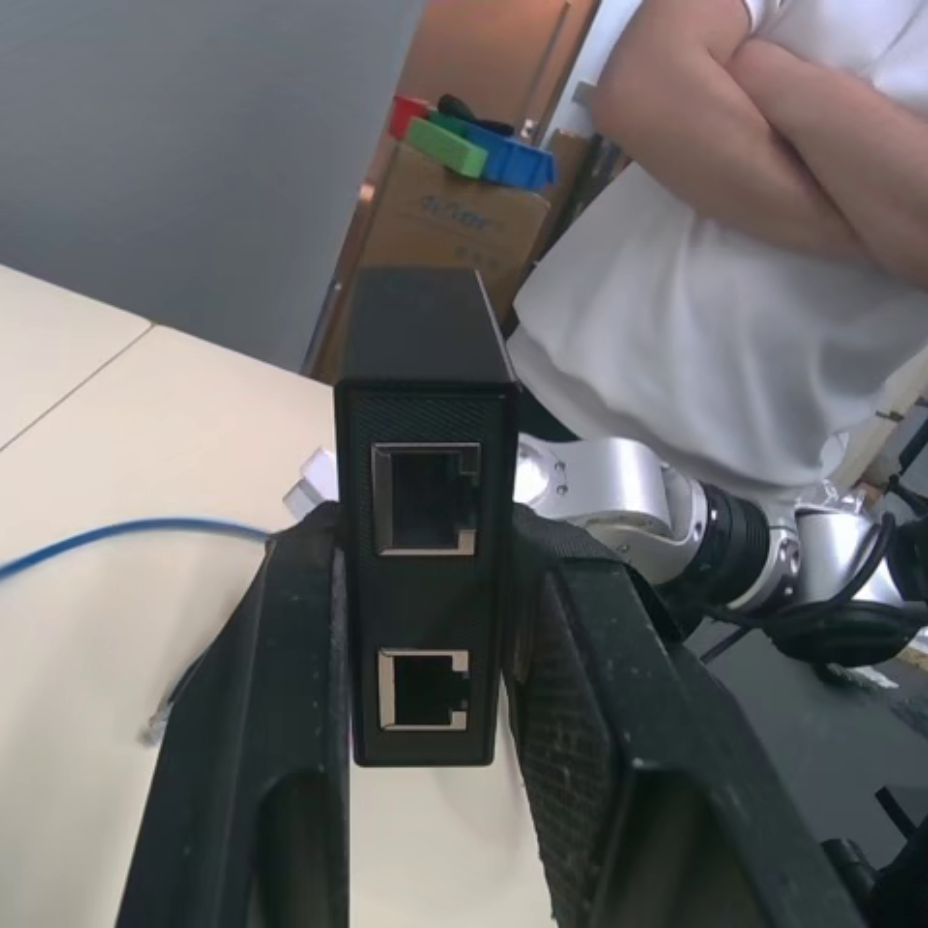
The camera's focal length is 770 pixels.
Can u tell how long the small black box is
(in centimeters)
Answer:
6.6
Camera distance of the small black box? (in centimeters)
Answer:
7.8
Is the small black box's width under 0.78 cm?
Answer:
no
